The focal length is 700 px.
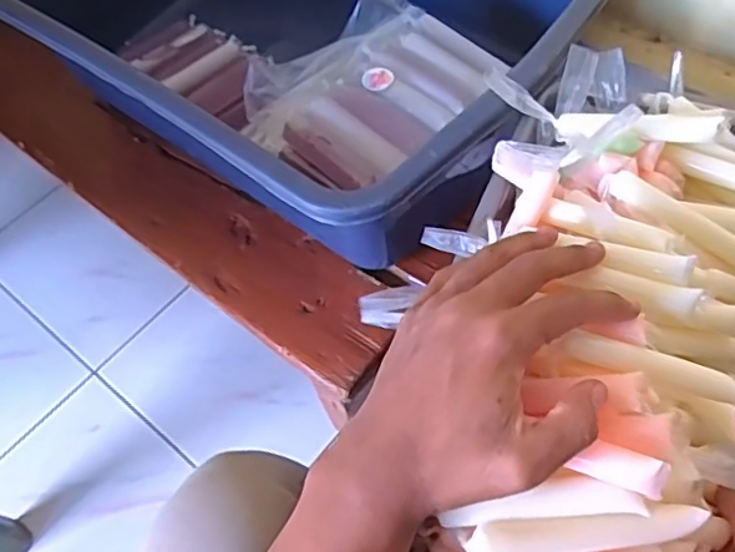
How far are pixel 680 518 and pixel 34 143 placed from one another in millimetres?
718

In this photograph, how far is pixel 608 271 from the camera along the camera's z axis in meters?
0.39

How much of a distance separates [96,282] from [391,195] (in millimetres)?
680

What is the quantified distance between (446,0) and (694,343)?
50.3 centimetres

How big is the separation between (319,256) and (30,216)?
2.193ft

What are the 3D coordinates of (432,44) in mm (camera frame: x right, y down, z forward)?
(56, -196, 585)

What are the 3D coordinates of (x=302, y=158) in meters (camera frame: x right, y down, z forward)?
(-0.049, -0.091, 0.549)

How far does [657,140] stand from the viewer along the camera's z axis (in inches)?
17.67

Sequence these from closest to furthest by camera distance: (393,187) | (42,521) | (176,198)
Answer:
(393,187) → (176,198) → (42,521)

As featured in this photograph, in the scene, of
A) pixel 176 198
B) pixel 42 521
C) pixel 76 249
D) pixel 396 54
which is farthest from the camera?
pixel 76 249

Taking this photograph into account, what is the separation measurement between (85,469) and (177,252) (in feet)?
1.22

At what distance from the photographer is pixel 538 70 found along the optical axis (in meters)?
0.49

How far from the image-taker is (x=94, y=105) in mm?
776

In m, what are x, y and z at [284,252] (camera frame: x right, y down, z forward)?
(-0.070, -0.021, 0.621)

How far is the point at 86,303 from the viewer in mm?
986

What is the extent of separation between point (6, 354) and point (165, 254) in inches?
17.28

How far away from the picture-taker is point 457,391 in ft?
1.06

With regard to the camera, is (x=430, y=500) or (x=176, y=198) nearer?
(x=430, y=500)

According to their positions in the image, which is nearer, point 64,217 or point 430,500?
point 430,500

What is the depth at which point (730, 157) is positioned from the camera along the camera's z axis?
44.9 cm

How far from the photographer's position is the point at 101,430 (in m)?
0.89

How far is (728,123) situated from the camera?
0.45m

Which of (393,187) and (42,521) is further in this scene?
(42,521)
